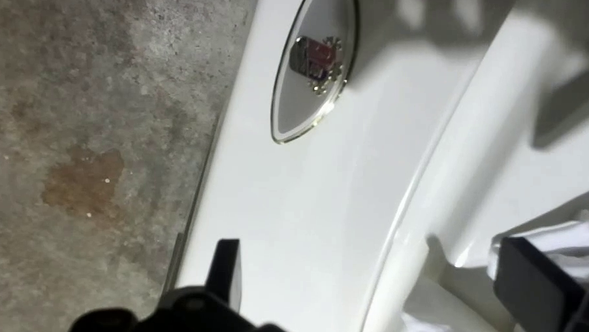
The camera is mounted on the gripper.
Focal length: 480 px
1. For this image, is the camera closer to the spot at pixel (16,189) or not, when compared with the spot at pixel (448,59)?
No.
2. How much distance lies between the oval badge located at (315,55) and the spot at pixel (80,182), point to point, in cm? Answer in a sentence.
Measured in 3D, the distance from the oval badge located at (315,55) to the spot at pixel (80,182) is 113.7 centimetres.
3. Which has more distance from the camera: the spot at pixel (341,159) or the spot at pixel (140,182)? Answer in a sentence.
Of the spot at pixel (140,182) and the spot at pixel (341,159), the more remote from the camera is the spot at pixel (140,182).
4. between the spot at pixel (207,76) and the oval badge located at (315,55) which is further from camera
Answer in a sentence.
In this photo, of the spot at pixel (207,76) and the oval badge located at (315,55), the more distant one is the spot at pixel (207,76).
5. As seen in the photo, which lies farther from the camera: the spot at pixel (80,182) or the spot at pixel (143,10)? Answer in a sentence.
Seen from the camera, of the spot at pixel (80,182) and the spot at pixel (143,10) the further one is the spot at pixel (80,182).
